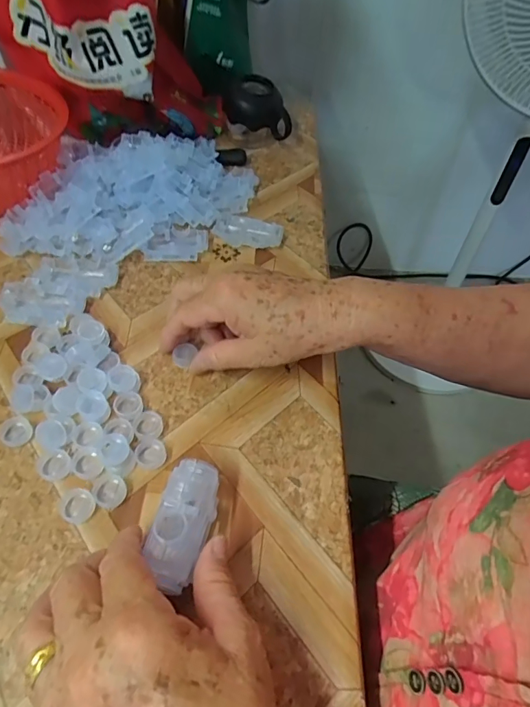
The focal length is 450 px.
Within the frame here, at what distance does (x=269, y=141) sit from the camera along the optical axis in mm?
628

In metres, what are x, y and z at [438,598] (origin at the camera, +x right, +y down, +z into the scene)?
(0.098, 0.138, 0.254)

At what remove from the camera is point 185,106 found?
0.602m

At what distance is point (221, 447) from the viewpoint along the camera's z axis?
1.047 feet

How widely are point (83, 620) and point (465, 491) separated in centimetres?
21.7

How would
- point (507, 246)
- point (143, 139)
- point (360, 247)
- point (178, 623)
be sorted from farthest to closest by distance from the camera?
point (360, 247)
point (507, 246)
point (143, 139)
point (178, 623)

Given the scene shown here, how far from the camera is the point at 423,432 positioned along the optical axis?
119.3 cm

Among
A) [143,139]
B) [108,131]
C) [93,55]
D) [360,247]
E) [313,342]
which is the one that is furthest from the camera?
[360,247]

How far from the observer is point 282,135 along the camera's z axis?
2.054ft

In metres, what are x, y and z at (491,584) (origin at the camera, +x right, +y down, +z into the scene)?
(0.112, 0.114, 0.223)

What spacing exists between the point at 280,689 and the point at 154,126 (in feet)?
2.008

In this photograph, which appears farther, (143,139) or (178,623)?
(143,139)

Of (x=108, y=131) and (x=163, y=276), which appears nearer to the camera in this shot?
(x=163, y=276)

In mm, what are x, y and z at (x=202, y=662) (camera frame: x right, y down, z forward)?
(-25, 124, 180)

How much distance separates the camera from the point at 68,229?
42.7cm

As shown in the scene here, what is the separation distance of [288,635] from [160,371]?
20.4cm

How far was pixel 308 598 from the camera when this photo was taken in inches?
10.25

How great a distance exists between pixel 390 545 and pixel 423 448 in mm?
863

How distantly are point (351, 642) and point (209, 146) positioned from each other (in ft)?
1.748

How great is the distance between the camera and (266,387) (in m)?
0.353

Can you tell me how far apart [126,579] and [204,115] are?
0.608 metres

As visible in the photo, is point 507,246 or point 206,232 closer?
point 206,232

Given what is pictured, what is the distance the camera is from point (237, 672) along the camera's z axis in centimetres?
18.5
